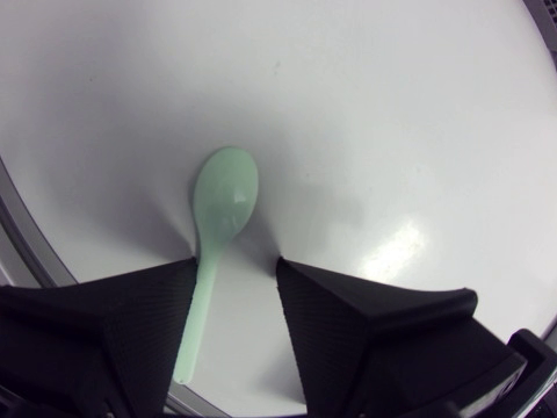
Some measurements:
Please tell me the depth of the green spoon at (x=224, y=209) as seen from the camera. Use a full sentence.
The distance between the camera and the green spoon at (x=224, y=209) comes out to 0.103 m.
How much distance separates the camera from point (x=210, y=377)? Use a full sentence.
Point (x=210, y=377) is at a depth of 0.134 m.
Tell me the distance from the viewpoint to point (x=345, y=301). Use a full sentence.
From the lens, point (x=345, y=301) is about 0.066 m away.
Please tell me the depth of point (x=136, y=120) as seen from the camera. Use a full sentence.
The camera is separated from point (x=136, y=120) by 0.096 m.
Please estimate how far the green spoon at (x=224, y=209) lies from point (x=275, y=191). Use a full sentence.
Measured point to point, the green spoon at (x=224, y=209) and point (x=275, y=191) are 0.022 m apart.
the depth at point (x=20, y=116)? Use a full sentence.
The estimated depth of point (x=20, y=116) from the camera is 0.087 m.
